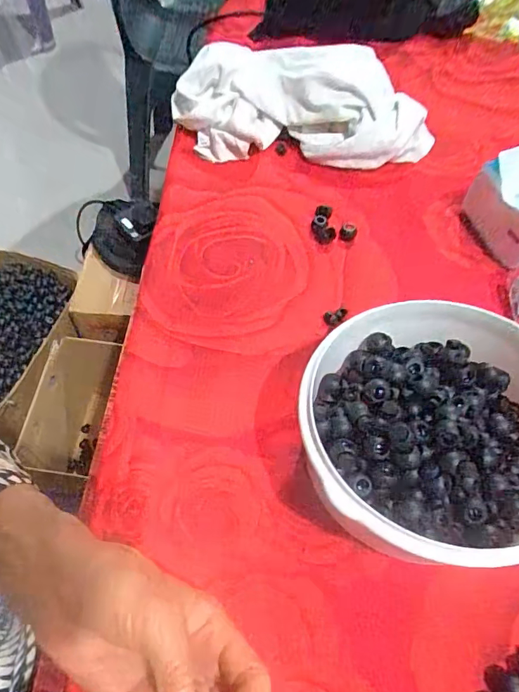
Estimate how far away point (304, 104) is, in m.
0.439
